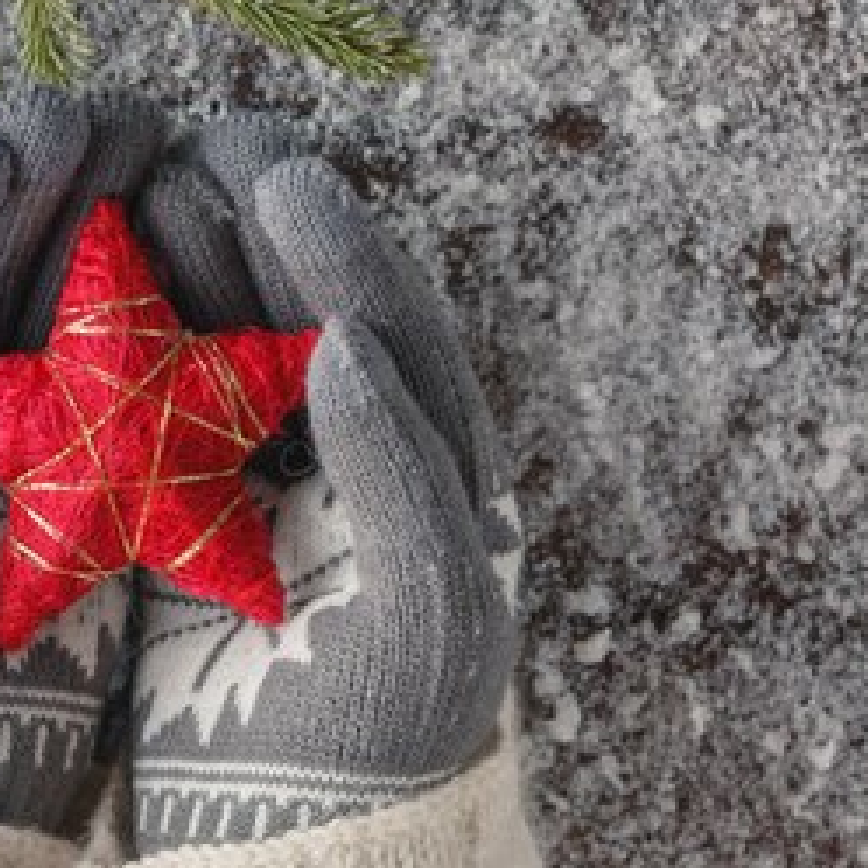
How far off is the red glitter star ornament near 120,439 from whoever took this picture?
70.0 cm from the camera.

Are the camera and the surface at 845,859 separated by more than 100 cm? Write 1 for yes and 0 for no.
0

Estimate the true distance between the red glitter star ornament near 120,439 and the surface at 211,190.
Around 8.9 cm, point to point.

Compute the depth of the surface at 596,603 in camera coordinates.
Somewhere near 79.3 cm.

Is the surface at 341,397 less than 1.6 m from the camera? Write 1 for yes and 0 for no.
1

